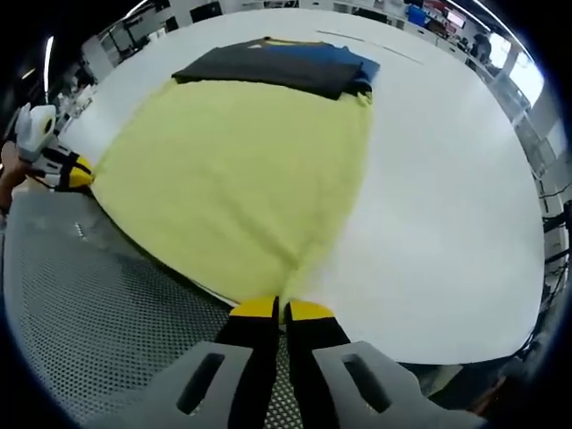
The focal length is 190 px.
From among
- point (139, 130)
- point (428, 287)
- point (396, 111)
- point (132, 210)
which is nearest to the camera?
point (428, 287)

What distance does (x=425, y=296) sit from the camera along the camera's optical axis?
0.11 metres

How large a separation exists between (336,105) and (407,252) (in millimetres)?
166

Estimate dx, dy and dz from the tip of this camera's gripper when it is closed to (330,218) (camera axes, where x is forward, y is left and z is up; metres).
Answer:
(0.007, -0.023, 0.053)

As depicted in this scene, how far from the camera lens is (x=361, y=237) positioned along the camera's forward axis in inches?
5.09

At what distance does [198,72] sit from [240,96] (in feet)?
0.46

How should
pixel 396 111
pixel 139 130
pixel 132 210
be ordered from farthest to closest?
pixel 139 130, pixel 396 111, pixel 132 210

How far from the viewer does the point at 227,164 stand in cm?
15.9

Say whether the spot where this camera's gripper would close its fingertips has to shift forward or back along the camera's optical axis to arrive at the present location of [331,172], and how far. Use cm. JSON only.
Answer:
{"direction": "forward", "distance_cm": 2.0}

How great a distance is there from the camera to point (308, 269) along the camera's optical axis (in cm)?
12.3

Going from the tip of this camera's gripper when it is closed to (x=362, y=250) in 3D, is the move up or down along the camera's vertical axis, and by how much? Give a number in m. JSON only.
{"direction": "up", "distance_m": 0.030}

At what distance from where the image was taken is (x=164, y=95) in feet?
0.76

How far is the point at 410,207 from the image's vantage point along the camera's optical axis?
133mm

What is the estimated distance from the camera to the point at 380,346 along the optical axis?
0.324 ft

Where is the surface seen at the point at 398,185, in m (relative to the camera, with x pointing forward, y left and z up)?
(0.141, -0.100, 0.026)

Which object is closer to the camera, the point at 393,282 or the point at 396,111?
the point at 393,282

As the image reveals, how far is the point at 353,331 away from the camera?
106 mm

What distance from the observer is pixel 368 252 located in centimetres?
12.5

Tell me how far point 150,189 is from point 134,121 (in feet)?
0.59

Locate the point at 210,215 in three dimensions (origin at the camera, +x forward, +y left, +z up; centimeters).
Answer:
(14.4, 5.7, 0.0)

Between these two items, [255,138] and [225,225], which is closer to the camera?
[225,225]

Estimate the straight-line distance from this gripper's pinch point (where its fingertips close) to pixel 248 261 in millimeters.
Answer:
42

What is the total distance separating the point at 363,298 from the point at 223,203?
12.7cm

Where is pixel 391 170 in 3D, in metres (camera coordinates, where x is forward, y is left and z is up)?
(0.147, -0.098, 0.041)

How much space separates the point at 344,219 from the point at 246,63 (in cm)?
28.4

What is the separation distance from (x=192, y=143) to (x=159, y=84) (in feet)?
0.89

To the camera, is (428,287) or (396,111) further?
(396,111)
